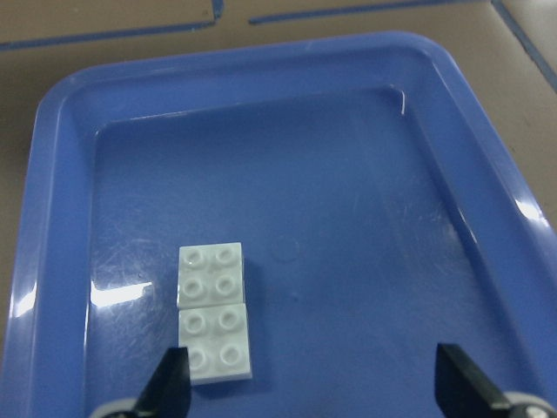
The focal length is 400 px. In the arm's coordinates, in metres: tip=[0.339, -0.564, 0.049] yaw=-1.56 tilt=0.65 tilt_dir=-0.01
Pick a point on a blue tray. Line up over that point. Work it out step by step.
Blue tray: pixel (349, 157)
Going straight down, the gripper lands at: (304, 376)
Offset right in the image ≈ 0.035 m
Offset up in the image ≈ 0.133 m
Image right, in the arm's axes = (cos(yaw), sin(yaw)) = (cos(-1.56), sin(-1.56)) = (0.011, -1.000)
Image up, in the arm's axes = (-sin(yaw), cos(yaw)) = (1.000, 0.011)
Move = offset right × image right + offset up × image up = 0.035 × (0.011, -1.000) + 0.133 × (1.000, 0.011) = (0.133, -0.034) m
New position = tip + move = (0.339, -0.564) + (0.133, -0.034) = (0.472, -0.598) m
Length of the move = √(0.133² + (-0.034)²) = 0.137 m
Lined up to begin with (within 0.02 m)? 0.137 ≥ 0.02, so no
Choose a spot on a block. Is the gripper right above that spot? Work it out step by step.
Block: pixel (213, 333)
Going straight down, the gripper lands at: (304, 376)
Offset right in the image ≈ -0.042 m
Offset up in the image ≈ 0.016 m
Image right, in the arm's axes = (cos(yaw), sin(yaw)) = (cos(-1.56), sin(-1.56)) = (0.011, -1.000)
Image up, in the arm's axes = (-sin(yaw), cos(yaw)) = (1.000, 0.011)
Move = offset right × image right + offset up × image up = -0.042 × (0.011, -1.000) + 0.016 × (1.000, 0.011) = (0.016, 0.042) m
New position = tip + move = (0.339, -0.564) + (0.016, 0.042) = (0.355, -0.522) m
Length of the move = √(0.016² + 0.042²) = 0.045 m
Lined up (within 0.02 m)? 0.045 ≥ 0.02, so no
